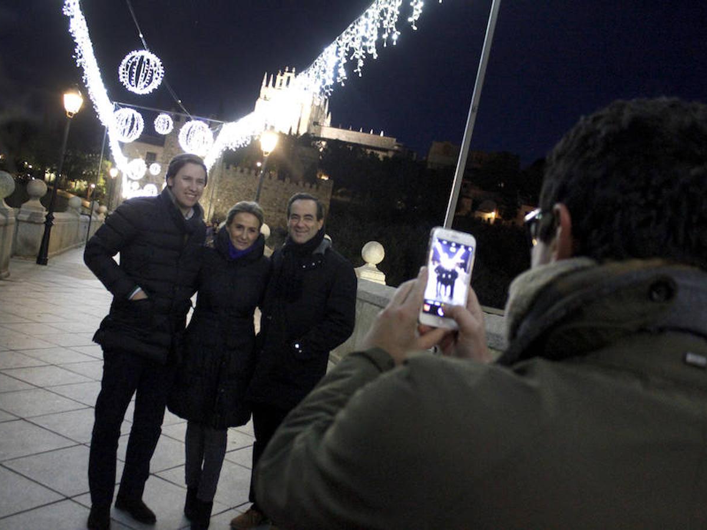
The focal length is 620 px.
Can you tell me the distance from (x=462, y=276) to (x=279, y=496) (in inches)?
28.5

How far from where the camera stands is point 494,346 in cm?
481

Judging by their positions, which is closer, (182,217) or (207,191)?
(182,217)

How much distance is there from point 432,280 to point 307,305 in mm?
2371

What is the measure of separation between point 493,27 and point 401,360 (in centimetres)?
680

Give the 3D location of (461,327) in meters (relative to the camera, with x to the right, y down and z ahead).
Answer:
(0.22, 0.13, 1.25)

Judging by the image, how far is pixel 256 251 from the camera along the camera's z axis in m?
3.83

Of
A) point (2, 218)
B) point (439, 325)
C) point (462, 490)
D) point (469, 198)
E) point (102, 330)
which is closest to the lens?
point (462, 490)

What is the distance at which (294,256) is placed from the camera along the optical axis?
383 centimetres

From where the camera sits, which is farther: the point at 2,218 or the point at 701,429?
the point at 2,218

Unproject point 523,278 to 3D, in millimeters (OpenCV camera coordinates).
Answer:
(285, 23, 1028)

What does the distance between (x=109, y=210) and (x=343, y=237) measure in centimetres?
2271

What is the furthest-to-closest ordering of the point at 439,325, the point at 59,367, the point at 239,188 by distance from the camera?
the point at 239,188 > the point at 59,367 > the point at 439,325

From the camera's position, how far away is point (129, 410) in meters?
5.32

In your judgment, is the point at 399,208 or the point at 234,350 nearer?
the point at 234,350

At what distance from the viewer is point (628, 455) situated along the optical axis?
0.84 metres

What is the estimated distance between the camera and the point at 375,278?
31.7ft

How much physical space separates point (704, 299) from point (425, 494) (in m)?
0.50

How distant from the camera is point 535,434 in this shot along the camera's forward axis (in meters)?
0.83

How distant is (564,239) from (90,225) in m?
27.5

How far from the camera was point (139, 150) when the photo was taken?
3158 inches

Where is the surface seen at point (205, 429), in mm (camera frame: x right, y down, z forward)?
(-885, 984, 3699)

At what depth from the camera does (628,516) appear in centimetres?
83
